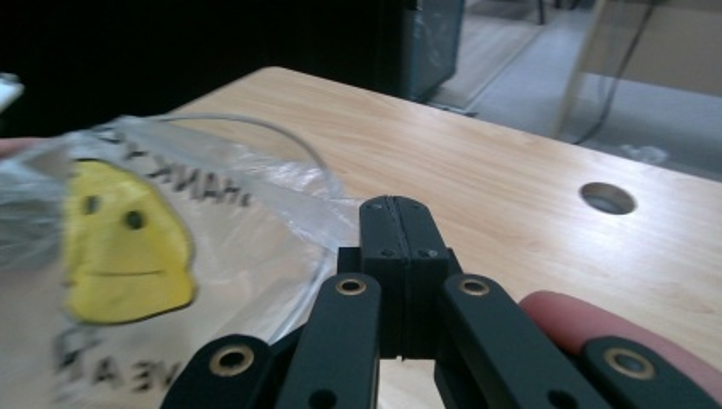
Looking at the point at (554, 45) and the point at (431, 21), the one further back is the point at (554, 45).
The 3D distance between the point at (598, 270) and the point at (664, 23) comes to 51.2in.
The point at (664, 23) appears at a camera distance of 45.4in.
